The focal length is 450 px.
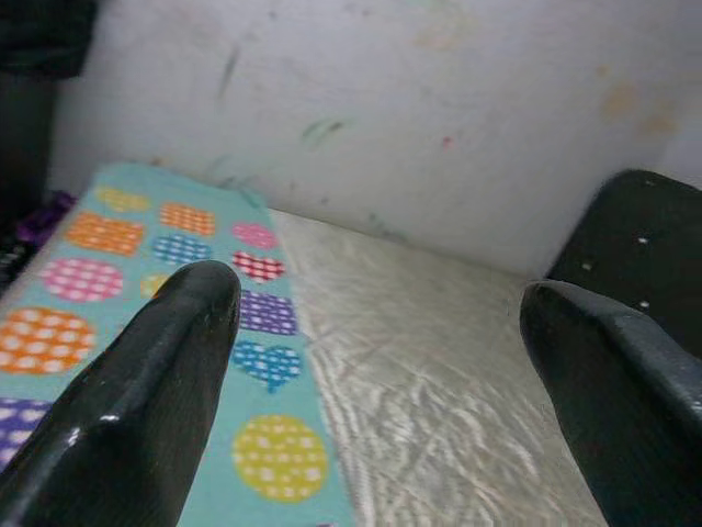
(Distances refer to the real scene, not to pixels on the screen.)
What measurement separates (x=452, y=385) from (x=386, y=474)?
30.7cm

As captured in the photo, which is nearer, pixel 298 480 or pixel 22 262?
pixel 298 480

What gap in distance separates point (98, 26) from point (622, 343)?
1.341 meters

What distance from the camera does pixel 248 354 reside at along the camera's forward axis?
73.4cm

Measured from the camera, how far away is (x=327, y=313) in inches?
37.47

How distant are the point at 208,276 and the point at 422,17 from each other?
1.398 m

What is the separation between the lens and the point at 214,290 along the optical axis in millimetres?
85

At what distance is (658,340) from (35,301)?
774 mm

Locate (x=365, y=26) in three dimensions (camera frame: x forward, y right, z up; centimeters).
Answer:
(124.8, 2.0, 65.8)

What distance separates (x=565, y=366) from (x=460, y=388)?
856mm

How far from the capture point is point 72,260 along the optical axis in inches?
29.80

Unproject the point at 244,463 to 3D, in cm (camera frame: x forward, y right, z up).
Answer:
(54.9, -14.2, -24.9)

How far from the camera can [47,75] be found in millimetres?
845

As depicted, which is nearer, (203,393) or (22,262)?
(203,393)

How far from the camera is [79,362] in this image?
23.04 inches

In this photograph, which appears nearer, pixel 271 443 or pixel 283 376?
pixel 271 443

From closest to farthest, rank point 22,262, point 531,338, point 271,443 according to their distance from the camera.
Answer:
1. point 531,338
2. point 271,443
3. point 22,262

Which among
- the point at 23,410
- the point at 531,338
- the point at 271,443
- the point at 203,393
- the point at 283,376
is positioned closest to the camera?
the point at 203,393

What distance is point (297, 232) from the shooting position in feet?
4.206

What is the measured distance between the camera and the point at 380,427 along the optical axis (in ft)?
2.317

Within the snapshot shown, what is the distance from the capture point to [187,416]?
0.235 feet

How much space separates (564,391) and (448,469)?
2.205 ft

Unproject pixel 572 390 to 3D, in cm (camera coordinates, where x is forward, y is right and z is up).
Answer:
(8.3, 4.0, -2.4)
